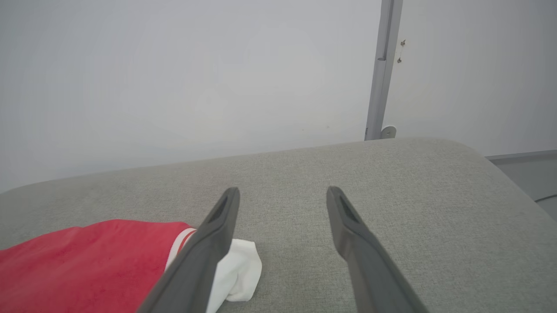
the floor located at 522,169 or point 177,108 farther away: the floor located at 522,169
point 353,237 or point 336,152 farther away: point 336,152
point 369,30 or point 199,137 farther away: point 199,137
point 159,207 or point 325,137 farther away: point 325,137
